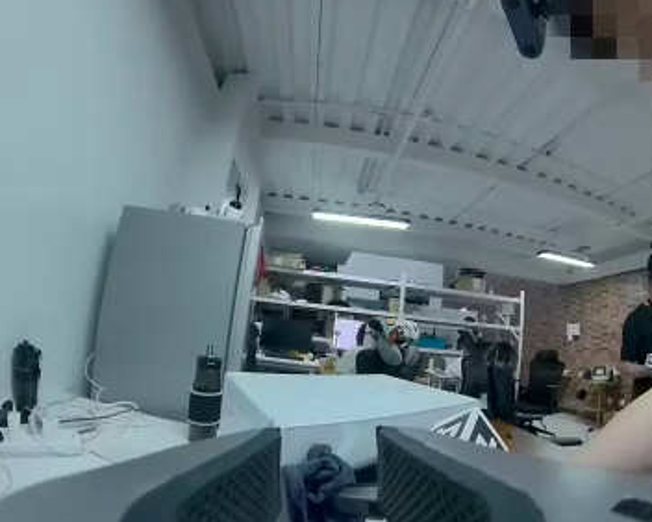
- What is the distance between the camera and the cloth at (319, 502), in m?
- 0.253 m.
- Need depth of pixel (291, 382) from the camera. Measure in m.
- 0.531 m.
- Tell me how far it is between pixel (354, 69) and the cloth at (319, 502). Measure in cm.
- 232.5 cm.
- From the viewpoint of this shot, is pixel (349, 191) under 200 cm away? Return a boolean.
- False
